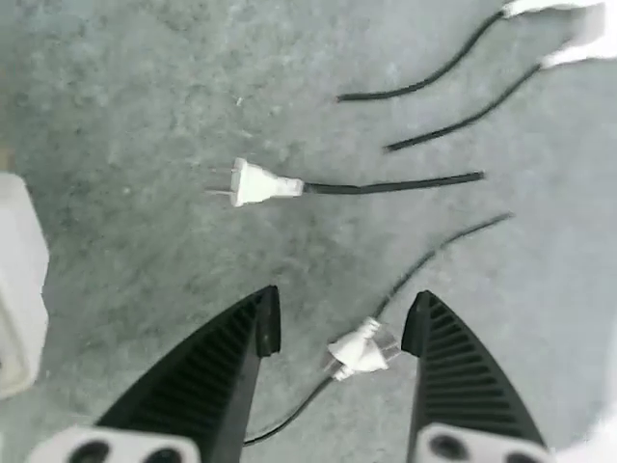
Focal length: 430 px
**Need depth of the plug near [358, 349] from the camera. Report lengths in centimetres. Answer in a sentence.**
In camera coordinates, the plug near [358, 349] has a depth of 31.3 cm.

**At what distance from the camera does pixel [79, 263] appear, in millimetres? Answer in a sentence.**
From the lens, pixel [79, 263] is about 218 mm away.

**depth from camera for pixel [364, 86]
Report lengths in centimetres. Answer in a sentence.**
From the viewpoint of this photo, pixel [364, 86] is 24.1 cm away.

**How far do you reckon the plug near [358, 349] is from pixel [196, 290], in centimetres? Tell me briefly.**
Straight-line distance, the plug near [358, 349] to pixel [196, 290]: 12.8 cm.

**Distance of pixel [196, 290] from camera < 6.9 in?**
no

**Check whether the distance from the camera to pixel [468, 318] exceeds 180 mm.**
yes

